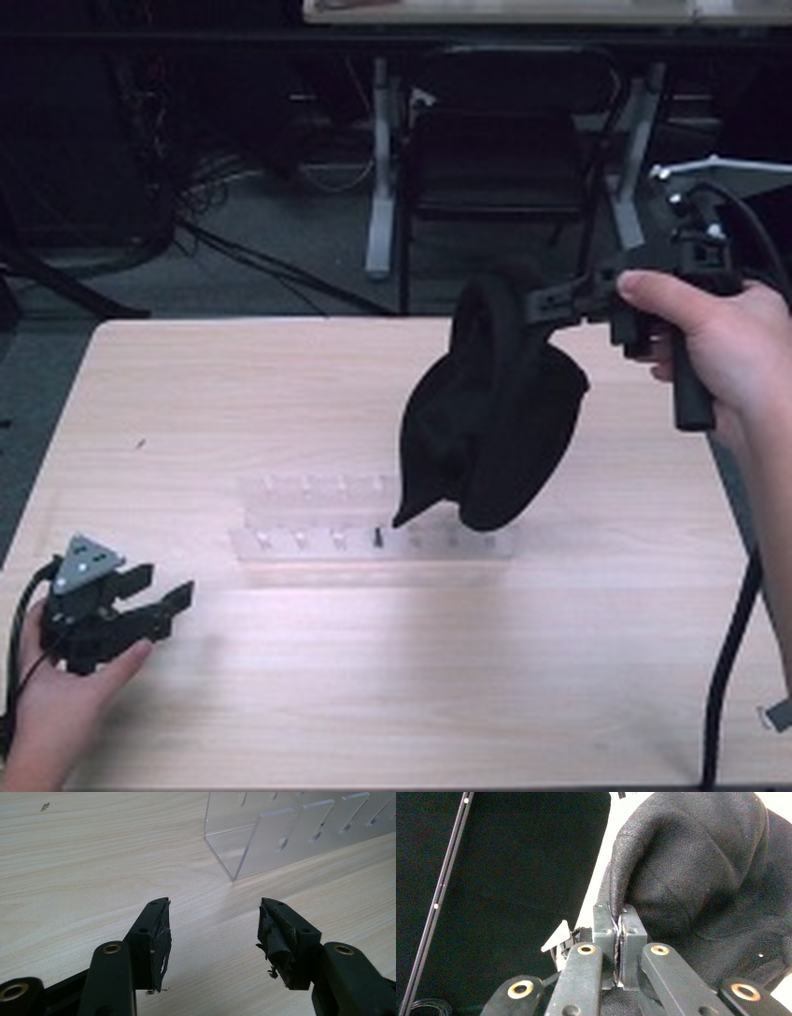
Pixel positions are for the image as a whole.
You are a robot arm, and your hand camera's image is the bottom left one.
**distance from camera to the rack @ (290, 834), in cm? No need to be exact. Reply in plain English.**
The range from the camera to the rack @ (290, 834) is 16 centimetres.

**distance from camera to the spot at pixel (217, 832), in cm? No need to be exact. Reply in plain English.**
The range from the camera to the spot at pixel (217, 832) is 22 centimetres.

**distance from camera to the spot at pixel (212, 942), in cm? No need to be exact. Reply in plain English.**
The range from the camera to the spot at pixel (212, 942) is 15 centimetres.

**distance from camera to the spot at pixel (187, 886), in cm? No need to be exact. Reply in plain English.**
The range from the camera to the spot at pixel (187, 886) is 18 centimetres.

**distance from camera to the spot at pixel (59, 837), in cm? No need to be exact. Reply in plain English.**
The range from the camera to the spot at pixel (59, 837) is 20 centimetres.

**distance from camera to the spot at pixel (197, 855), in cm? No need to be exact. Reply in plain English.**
The range from the camera to the spot at pixel (197, 855) is 20 centimetres.

